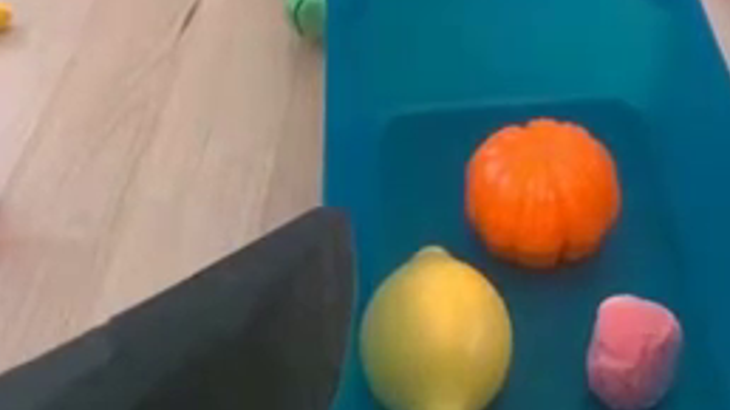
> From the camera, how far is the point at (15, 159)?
The depth is 37.6 centimeters.
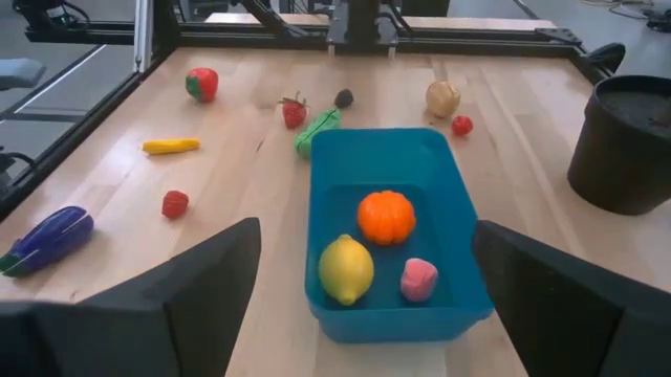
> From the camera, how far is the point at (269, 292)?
The depth is 28.4 centimeters.
